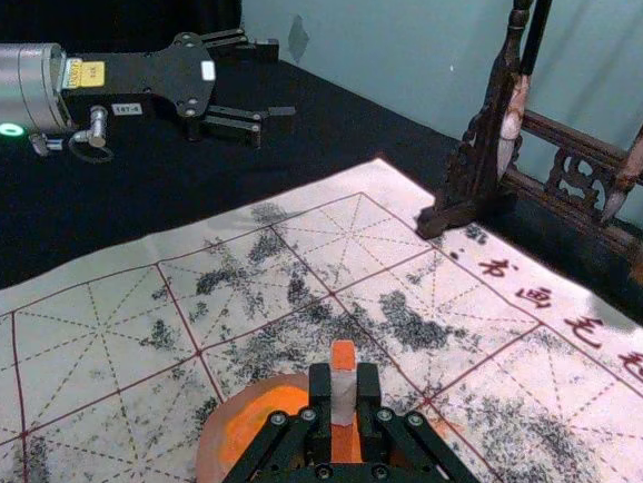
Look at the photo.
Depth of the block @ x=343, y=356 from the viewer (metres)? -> 0.154 metres
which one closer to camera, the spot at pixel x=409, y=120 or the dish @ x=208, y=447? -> The dish @ x=208, y=447
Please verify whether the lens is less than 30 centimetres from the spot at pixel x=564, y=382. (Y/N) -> Y
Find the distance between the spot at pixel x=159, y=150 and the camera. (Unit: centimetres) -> 49.1 centimetres
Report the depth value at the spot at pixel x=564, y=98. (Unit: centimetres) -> 38.6 centimetres
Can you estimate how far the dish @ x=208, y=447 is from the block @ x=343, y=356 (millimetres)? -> 106 millimetres
